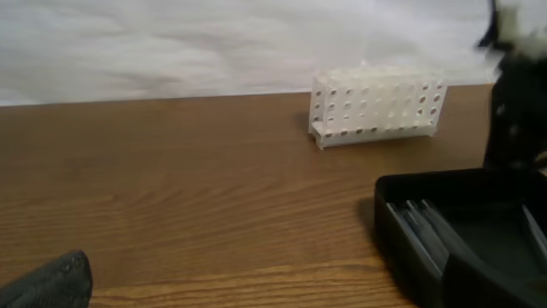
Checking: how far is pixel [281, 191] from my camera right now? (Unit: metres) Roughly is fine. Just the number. 0.40
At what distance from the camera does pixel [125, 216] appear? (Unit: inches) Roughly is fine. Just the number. 14
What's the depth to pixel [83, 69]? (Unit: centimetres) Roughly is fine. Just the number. 55
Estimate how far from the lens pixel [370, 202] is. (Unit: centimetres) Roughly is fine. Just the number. 39
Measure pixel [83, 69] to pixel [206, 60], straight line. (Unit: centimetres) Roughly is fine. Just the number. 19
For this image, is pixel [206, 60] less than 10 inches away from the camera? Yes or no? no
